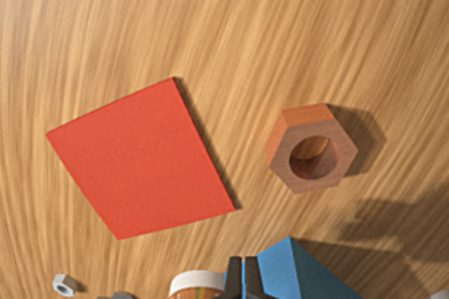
How far in front of the tool tip does the tile at (143,163) sit along the gripper's pointing direction, ignoring sideways offset?

Approximately 5cm.

Figure out the distance from the fingertips to the nut at (318,165).

That's about 7cm.

Going 9.1cm along the direction the fingers point: short of the nut at (67,282) still? Write 1 for yes and 0 for no.

0

Out of the spot at pixel (285,208) and the spot at pixel (421,248), which is closer to the end effector?

My pick is the spot at pixel (285,208).

